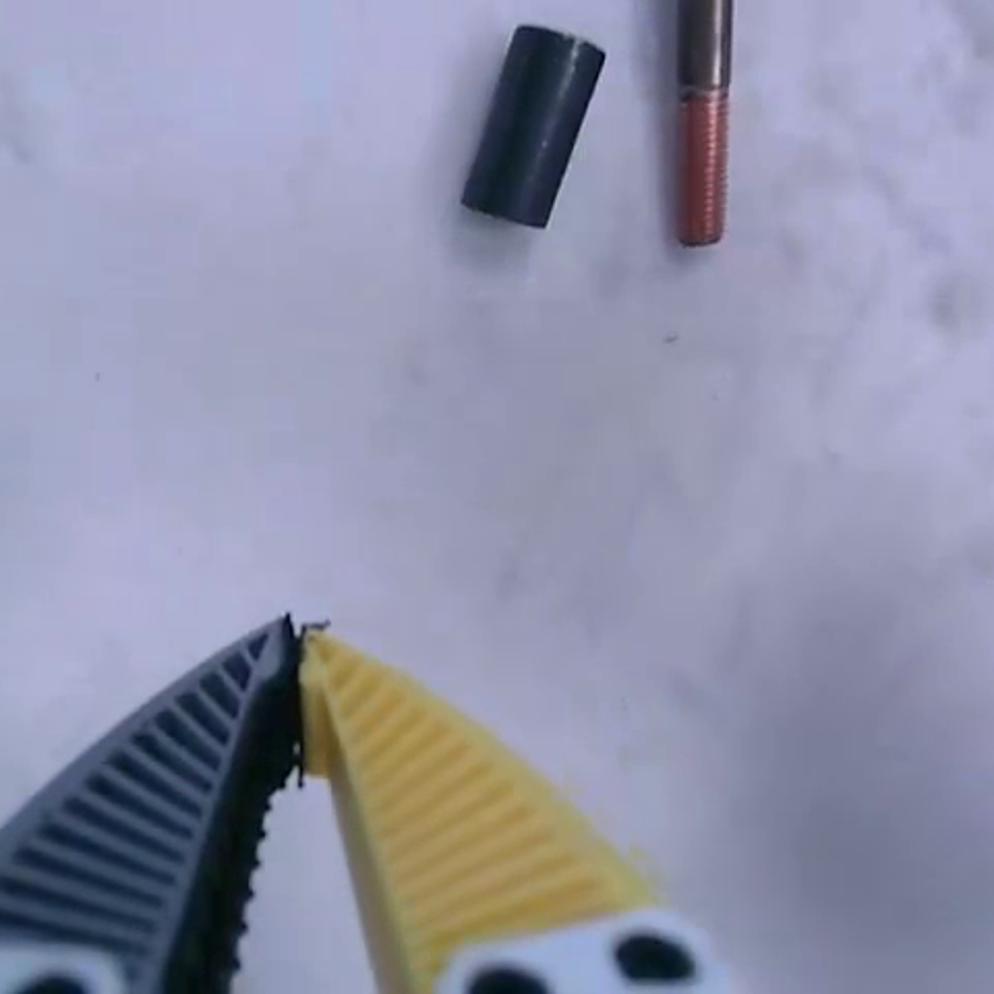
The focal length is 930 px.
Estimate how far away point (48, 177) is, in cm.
20.2
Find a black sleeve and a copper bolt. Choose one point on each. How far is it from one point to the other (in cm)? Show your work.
Black sleeve: at (531, 127), depth: about 18.3 cm
Copper bolt: at (703, 148), depth: about 18.6 cm
Difference in the image plane: about 3.5 cm
Depth difference = 18.6 - 18.3 = 0.3 cm
Straight-line distance = sqrt(difference in the image plane^2 + depth difference^2) = sqrt(3.5^2 + 0.3^2) = 3.5 cm
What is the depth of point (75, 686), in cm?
23.7
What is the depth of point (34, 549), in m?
0.227
